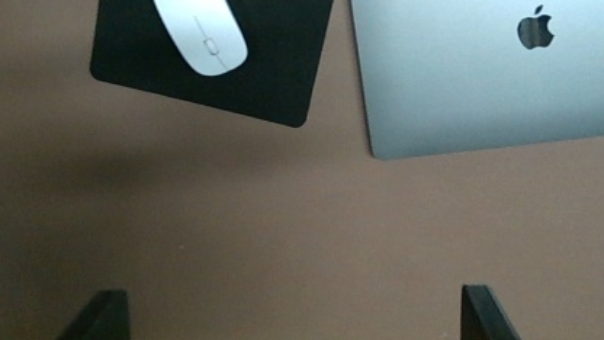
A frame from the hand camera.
**Question:** The white mouse — how far ahead of the fingertips along the approach axis (cm)? Roughly is fine.
**Answer:** 32

**Question:** remaining end effector advance to the silver-grey laptop (cm)? Roughly is fine.
**Answer:** 32

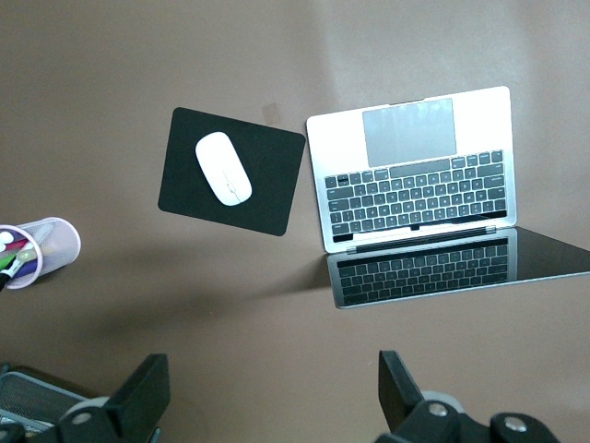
**Question:** The laptop at 415,175 — how far ahead of the fingertips along the approach axis (cm)? Roughly is fine.
**Answer:** 39

**Question:** remaining end effector advance to the white mouse (cm)? Roughly is fine.
**Answer:** 38

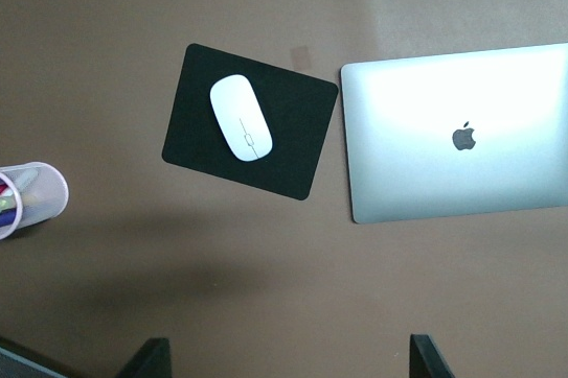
**Question:** The silver-grey laptop — how far ahead of the fingertips along the approach axis (cm)? Roughly is fine.
**Answer:** 38

**Question:** remaining end effector advance to the white mouse (cm)? Roughly is fine.
**Answer:** 36

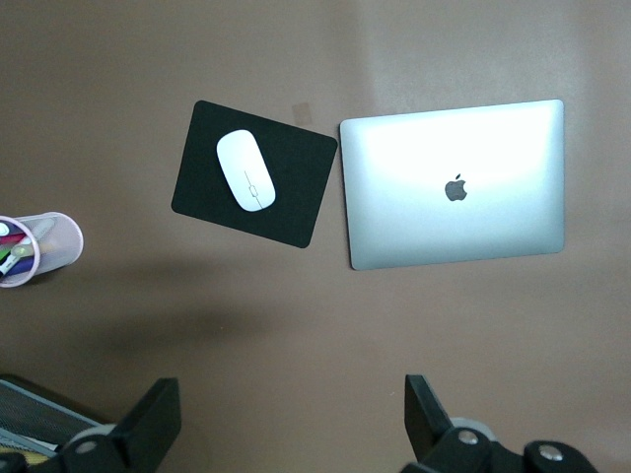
**Question:** The silver-grey laptop — how far ahead of the fingertips along the approach axis (cm)? Roughly is fine.
**Answer:** 38

**Question:** remaining end effector advance to the white mouse (cm)? Roughly is fine.
**Answer:** 36

